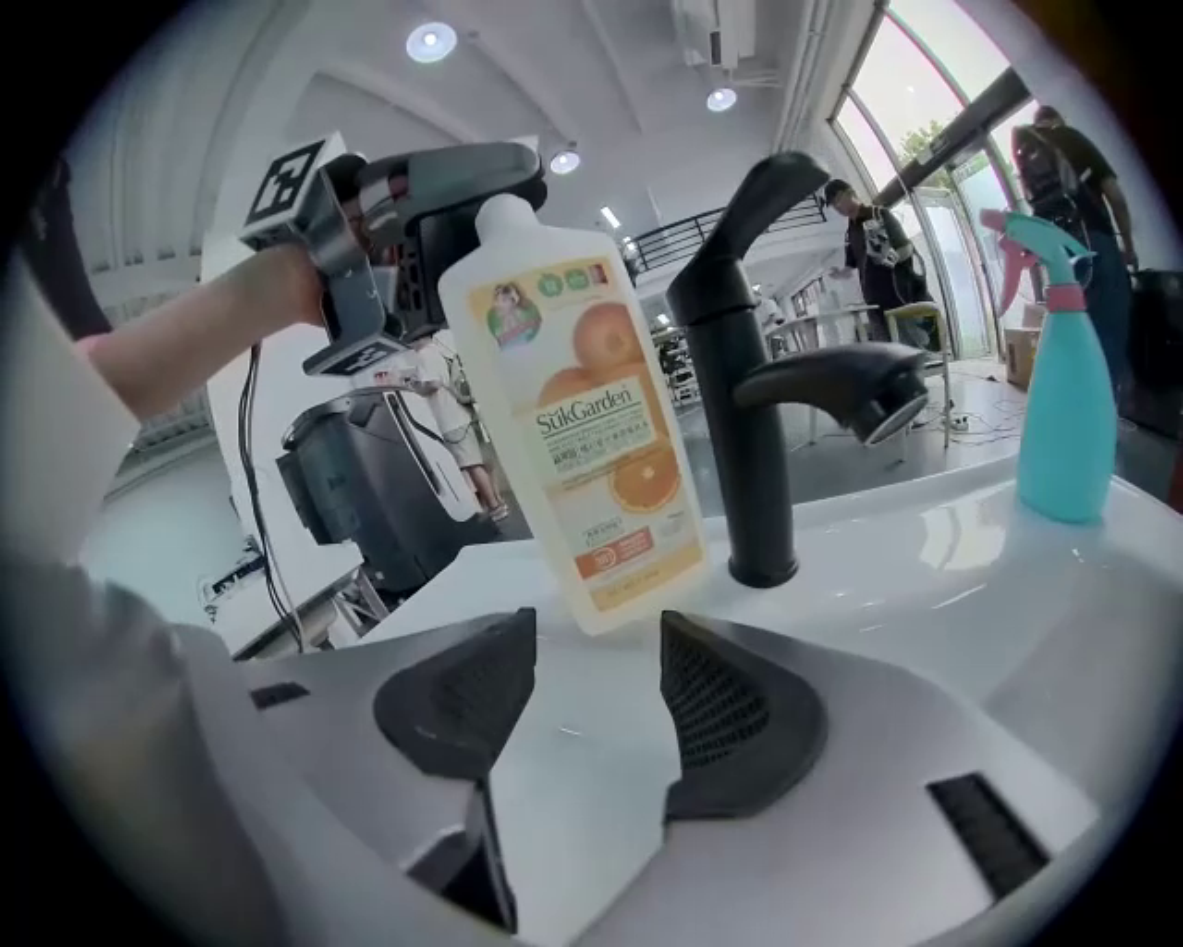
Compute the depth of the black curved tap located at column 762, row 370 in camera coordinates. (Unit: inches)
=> 4.0 inches
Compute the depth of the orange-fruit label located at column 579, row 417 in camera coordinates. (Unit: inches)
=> 5.3 inches
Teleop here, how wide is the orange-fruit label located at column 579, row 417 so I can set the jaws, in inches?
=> 2.9 inches
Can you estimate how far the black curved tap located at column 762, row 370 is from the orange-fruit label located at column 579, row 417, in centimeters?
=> 8.5 centimeters
